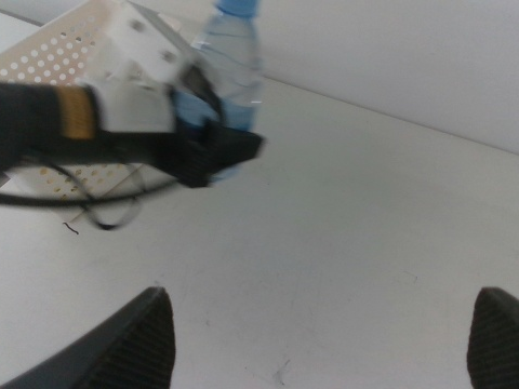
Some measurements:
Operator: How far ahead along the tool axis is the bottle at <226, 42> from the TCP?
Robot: ~10.4 in
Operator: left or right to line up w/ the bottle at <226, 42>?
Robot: left
